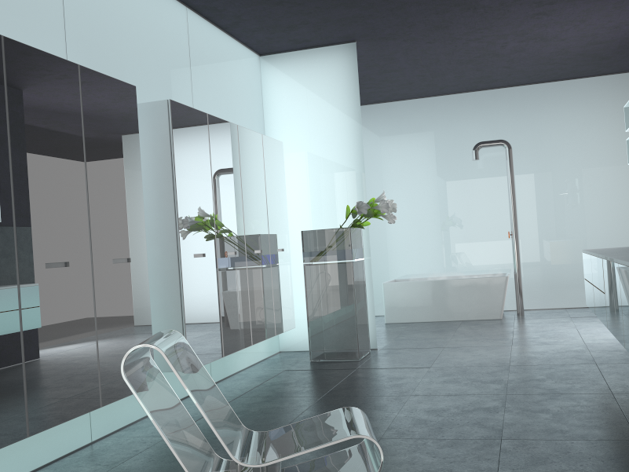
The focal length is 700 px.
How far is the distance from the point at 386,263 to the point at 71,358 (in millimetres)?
8536

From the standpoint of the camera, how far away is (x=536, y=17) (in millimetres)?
8065

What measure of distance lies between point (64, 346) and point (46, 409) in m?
0.38

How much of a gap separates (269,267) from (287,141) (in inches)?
77.1

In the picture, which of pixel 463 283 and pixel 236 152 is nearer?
pixel 236 152

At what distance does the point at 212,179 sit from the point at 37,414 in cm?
292

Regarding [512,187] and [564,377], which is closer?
[564,377]

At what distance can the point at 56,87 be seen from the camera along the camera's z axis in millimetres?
4300

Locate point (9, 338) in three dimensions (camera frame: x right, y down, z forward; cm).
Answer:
(-163, 55, 376)

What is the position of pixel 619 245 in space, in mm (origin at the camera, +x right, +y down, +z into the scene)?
(4952, 153, 11203)

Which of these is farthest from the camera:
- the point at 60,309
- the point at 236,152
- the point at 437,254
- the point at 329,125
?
the point at 437,254

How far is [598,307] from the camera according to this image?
18.8 feet

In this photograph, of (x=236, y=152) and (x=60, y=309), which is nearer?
(x=60, y=309)

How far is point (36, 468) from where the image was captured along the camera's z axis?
175 inches

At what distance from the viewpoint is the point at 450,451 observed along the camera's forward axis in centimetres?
420

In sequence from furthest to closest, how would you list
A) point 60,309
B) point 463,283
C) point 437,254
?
point 437,254, point 463,283, point 60,309

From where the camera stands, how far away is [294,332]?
8.78 meters

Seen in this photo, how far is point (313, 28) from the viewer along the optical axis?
313 inches

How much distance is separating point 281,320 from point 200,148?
8.12 feet

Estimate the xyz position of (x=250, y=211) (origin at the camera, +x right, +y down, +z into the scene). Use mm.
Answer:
(-653, -250, 7177)

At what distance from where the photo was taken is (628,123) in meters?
6.82

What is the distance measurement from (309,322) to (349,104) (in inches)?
107

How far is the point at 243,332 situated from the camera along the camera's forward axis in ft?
22.2
